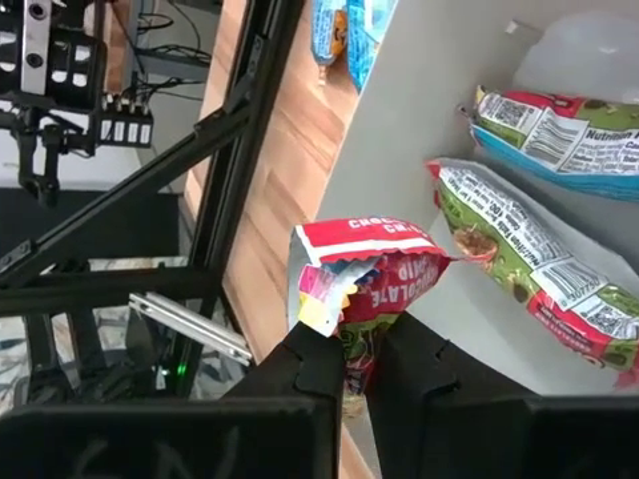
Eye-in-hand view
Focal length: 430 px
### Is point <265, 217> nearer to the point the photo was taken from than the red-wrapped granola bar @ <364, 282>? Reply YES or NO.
NO

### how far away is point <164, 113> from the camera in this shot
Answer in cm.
roughly 154.6 cm

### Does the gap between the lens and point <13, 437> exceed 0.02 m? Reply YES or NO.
YES

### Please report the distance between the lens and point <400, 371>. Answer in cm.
roughly 7.2 cm

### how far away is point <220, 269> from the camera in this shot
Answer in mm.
roughly 528 mm

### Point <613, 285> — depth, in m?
roughly 0.160 m

